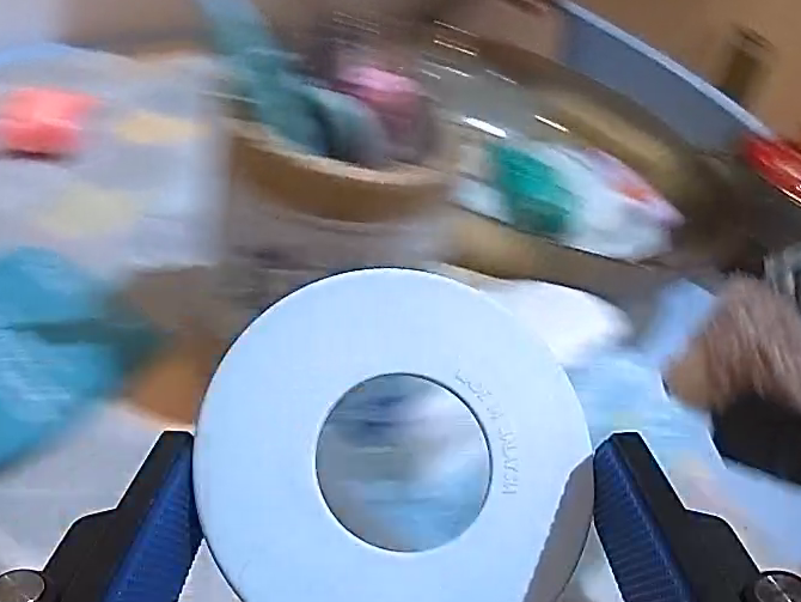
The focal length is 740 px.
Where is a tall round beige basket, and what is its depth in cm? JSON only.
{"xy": [299, 218], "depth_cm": 23.3}
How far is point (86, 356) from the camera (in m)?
0.281
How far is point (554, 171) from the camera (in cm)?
41.4
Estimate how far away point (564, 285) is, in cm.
32.8
